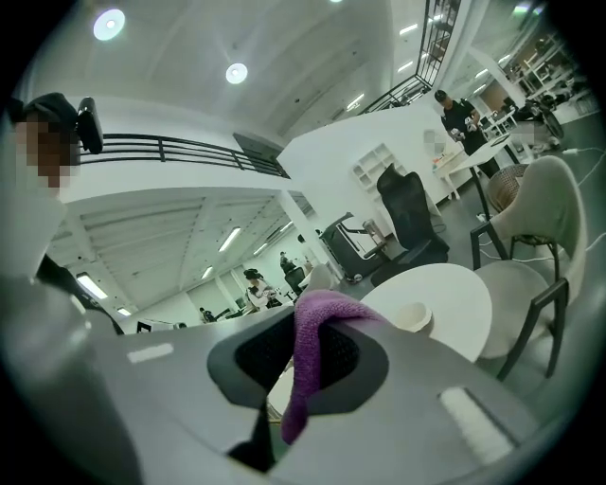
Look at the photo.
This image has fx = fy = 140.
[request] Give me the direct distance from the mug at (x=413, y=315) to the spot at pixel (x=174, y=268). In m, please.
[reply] About 4.94 metres.
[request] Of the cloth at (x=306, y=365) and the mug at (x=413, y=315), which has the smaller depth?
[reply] The cloth, I think.
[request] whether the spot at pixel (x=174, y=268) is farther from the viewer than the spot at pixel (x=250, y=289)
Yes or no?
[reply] yes
